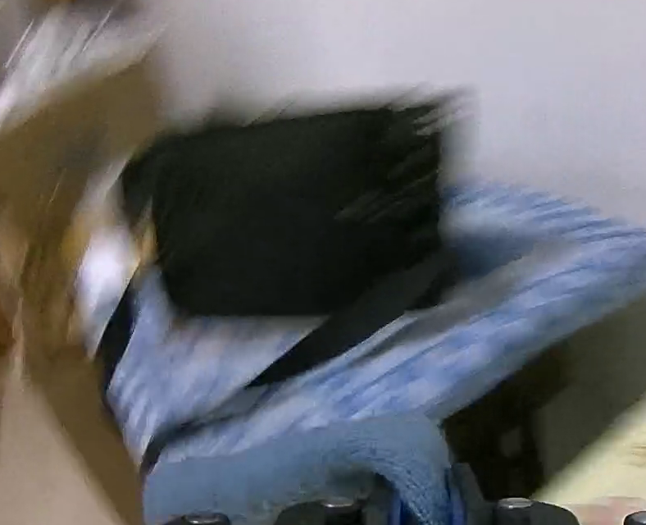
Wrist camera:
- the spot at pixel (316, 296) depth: 17.1 in.
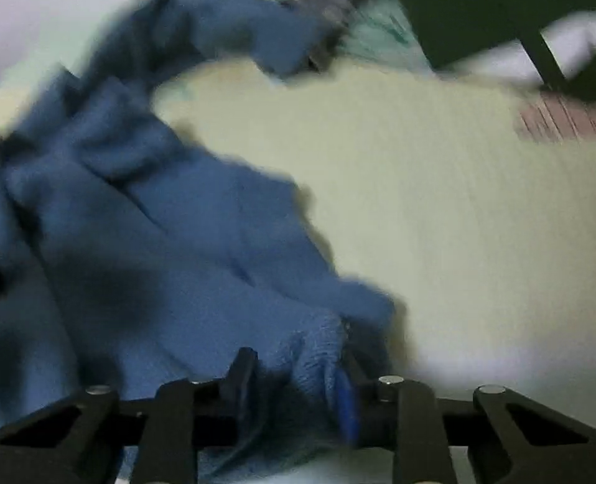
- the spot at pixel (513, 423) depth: 2.8 in.
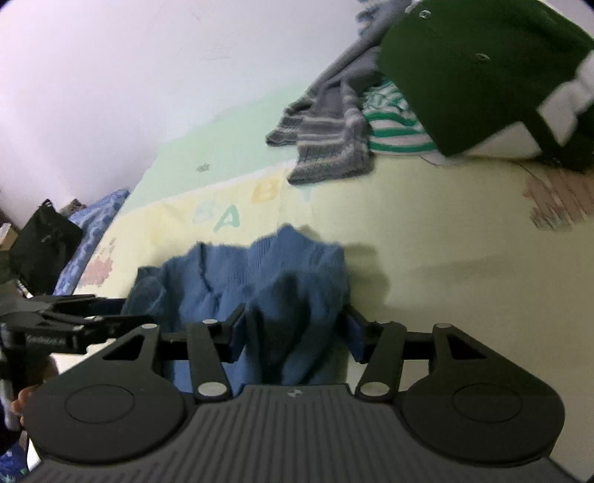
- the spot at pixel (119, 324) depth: 7.0 in.
